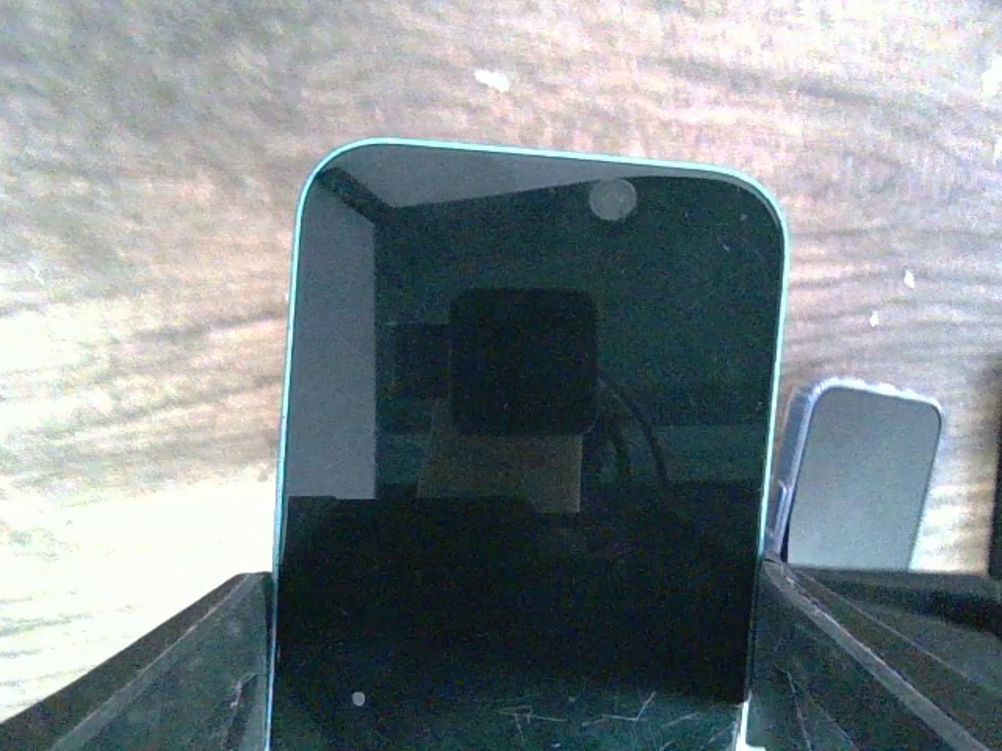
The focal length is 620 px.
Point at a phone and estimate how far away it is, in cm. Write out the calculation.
Pixel: (534, 335)
Endpoints: (282, 440), (767, 474)
Apparent size = sqrt((767 - 282)^2 + (474 - 440)^2) = 486 px
Physical size ≈ 7.1 cm
Distance from the camera = focal length * physical size / apparent size = 620 * 7.1 / 486 = 9.1 cm
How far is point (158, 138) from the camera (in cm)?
16.0
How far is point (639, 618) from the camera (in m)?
0.090
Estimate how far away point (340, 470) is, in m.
0.088
